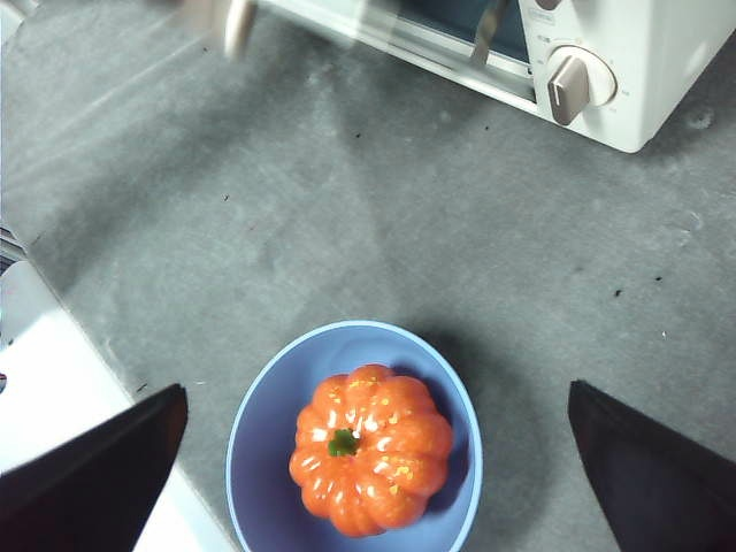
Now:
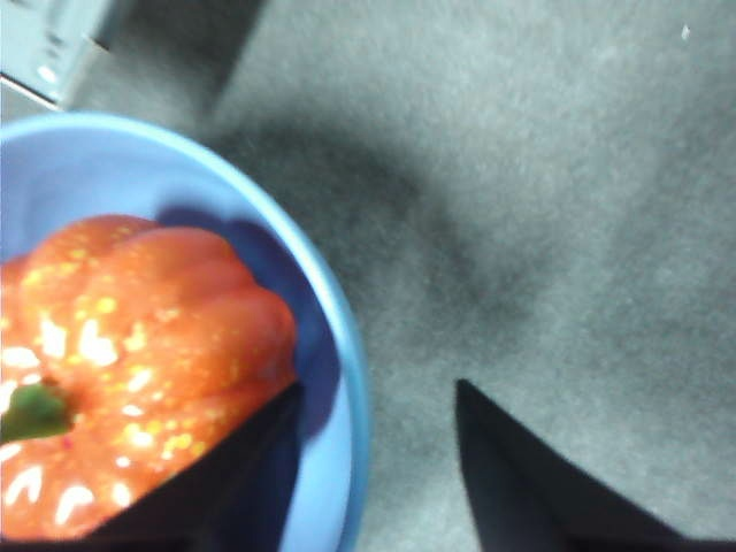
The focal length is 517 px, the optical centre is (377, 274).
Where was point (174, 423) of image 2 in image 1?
[402, 460]
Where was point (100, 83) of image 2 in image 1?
[359, 295]
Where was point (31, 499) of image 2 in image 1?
[330, 484]
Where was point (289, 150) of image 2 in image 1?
[451, 347]
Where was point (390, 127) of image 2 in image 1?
[507, 347]
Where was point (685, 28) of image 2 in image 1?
[663, 332]
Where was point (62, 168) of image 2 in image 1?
[357, 339]
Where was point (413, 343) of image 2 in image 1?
[503, 465]
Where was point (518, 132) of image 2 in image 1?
[574, 364]
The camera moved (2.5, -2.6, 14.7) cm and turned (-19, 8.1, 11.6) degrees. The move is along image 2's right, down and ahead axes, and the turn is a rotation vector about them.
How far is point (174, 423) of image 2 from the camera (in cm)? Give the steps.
Same point in image 1: (402, 460)
Lens distortion: small
With the camera's turn undone = (402, 460) rotated by (19, -8.1, -11.6) degrees = (347, 281)
Parallax in x = 347 - 174 = 173 px
Pixels from centre = 347 - 377 = -30 px
Depth = (focal length * move right - pixels from centre * move ahead) / parallax = (517 * 2.5 - (-30) * 14.7) / 173 = (1292.5 - (-441)) / 173 = 1733.5 / 173 = 10.0 cm
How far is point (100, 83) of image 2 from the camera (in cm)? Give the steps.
Same point in image 1: (359, 295)
Lens distortion: small
With the camera's turn undone = (359, 295) rotated by (19, -8.1, -11.6) degrees = (269, 130)
Parallax in x = 269 - 100 = 169 px
Pixels from centre = 269 - 377 = -108 px
Depth = (focal length * move right - pixels from centre * move ahead) / parallax = (517 * 2.5 - (-108) * 14.7) / 169 = (1292.5 - (-1587.6)) / 169 = 2880.1 / 169 = 17.0 cm
